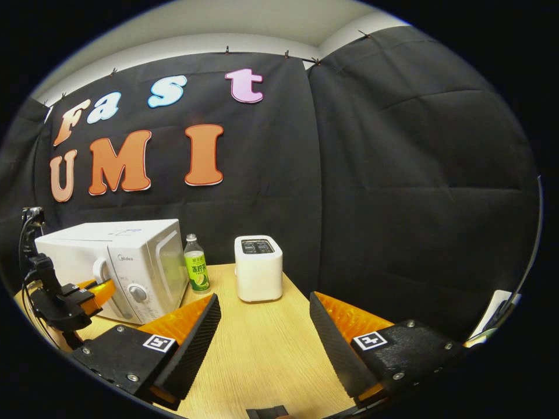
distance camera to the microwave oven at pixel (122, 262) - 243 millimetres.
the green-labelled bottle at pixel (195, 265) camera depth - 478 millimetres.
distance from camera to the white toaster at pixel (258, 268) - 440 millimetres.
point (138, 139) camera range - 607 millimetres.
real distance point (191, 83) to point (241, 194) - 716 millimetres.
point (191, 83)-point (328, 333) closer to camera - Point (328, 333).
point (237, 263) distance to camera - 448 millimetres.
measured distance the green-labelled bottle at pixel (195, 265) to the white toaster at pixel (258, 268) - 192 millimetres.
